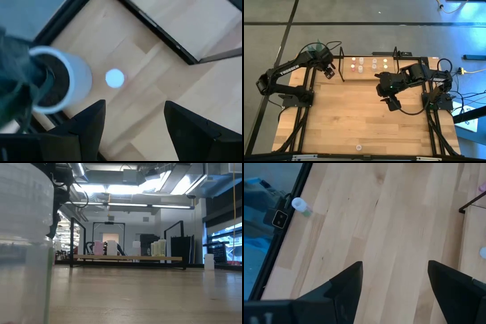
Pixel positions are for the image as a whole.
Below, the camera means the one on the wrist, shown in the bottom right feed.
(1) Is the single bottle near (299, 205) positioned to the left or right of the gripper in this frame?
Solution: left
(2) What's the remaining forward stroke to the single bottle near (299, 205)?
Solution: 30.0 centimetres
